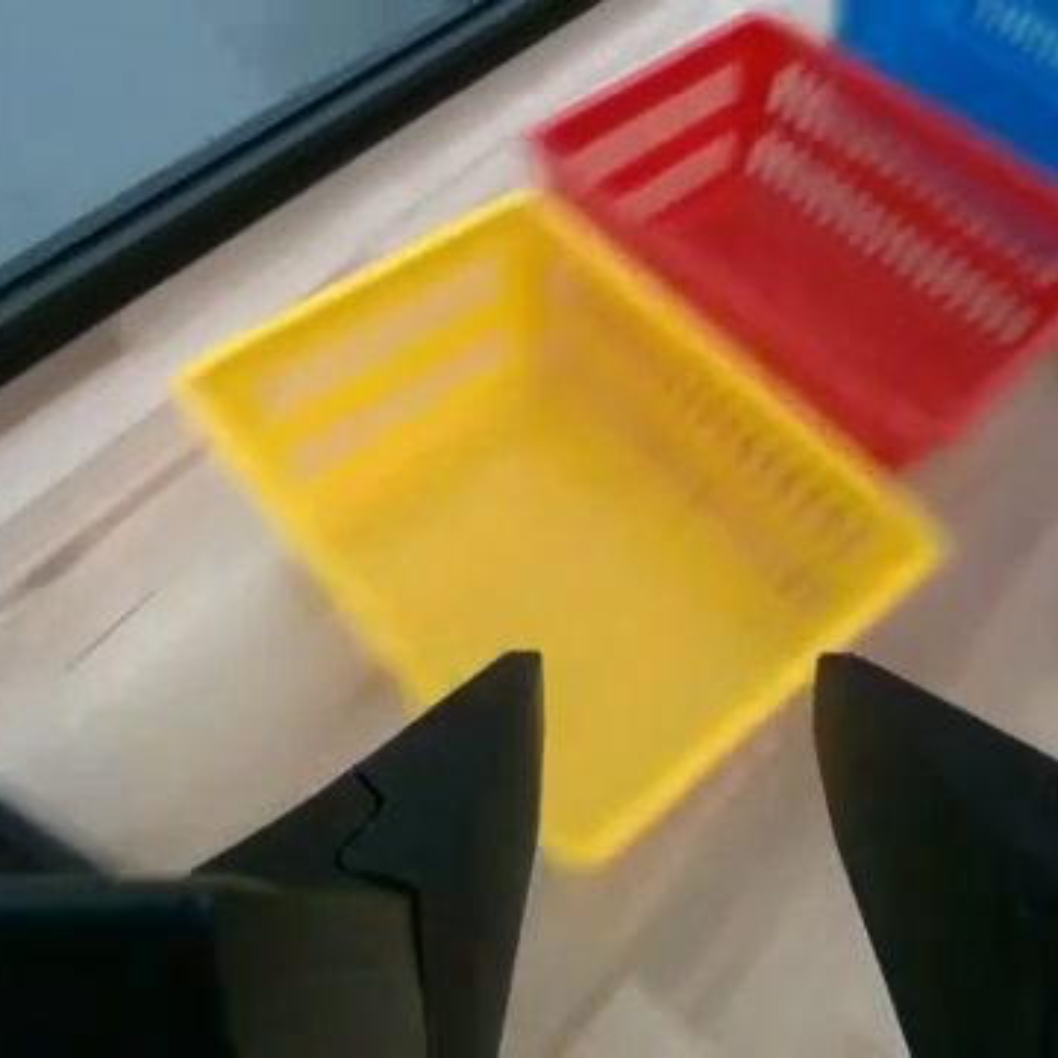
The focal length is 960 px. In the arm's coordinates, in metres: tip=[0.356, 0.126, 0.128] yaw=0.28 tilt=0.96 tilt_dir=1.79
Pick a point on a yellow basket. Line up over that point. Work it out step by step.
Yellow basket: at (536, 474)
Spot straight below the gripper: (600, 953)
Error right in the image ≈ -0.019 m
Error up in the image ≈ 0.131 m
Image right, in the arm's axes = (cos(yaw), sin(yaw)) = (cos(0.28), sin(0.28)) = (0.961, 0.276)
Image up, in the arm's axes = (-sin(yaw), cos(yaw)) = (-0.276, 0.961)
Move = error right * image right + error up * image up = -0.019 * (0.961, 0.276) + 0.131 * (-0.276, 0.961) = (-0.054, 0.121) m
Goal = tip + move = (0.356, 0.126) + (-0.054, 0.121) = (0.302, 0.247) m
Length of the move = sqrt((-0.054)^2 + 0.121^2) = 0.133 m
Already lined up (within 0.02 m)? 0.133 >= 0.02, so no
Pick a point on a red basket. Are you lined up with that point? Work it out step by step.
Red basket: at (889, 254)
Spot straight below the gripper: (600, 953)
Error right in the image ≈ 0.097 m
Error up in the image ≈ 0.218 m
Image right, in the arm's axes = (cos(yaw), sin(yaw)) = (cos(0.28), sin(0.28)) = (0.961, 0.276)
Image up, in the arm's axes = (-sin(yaw), cos(yaw)) = (-0.276, 0.961)
Move = error right * image right + error up * image up = 0.097 * (0.961, 0.276) + 0.218 * (-0.276, 0.961) = (0.033, 0.236) m
Goal = tip + move = (0.356, 0.126) + (0.033, 0.236) = (0.389, 0.362) m
Length of the move = sqrt(0.033^2 + 0.236^2) = 0.238 m
Lined up (within 0.02 m)? 0.238 >= 0.02, so no
